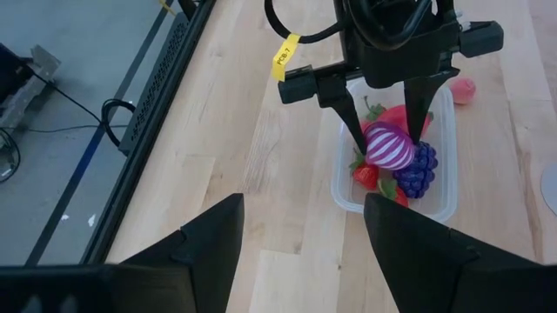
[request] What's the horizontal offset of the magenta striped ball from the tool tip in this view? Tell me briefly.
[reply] For the magenta striped ball: 94 mm right.
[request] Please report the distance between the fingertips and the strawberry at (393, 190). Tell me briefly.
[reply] I'd put it at 231 mm.
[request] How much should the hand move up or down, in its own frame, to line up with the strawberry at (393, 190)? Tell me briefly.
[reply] You'd move 83 mm down.
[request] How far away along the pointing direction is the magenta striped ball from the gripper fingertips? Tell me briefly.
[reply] Approximately 159 mm.
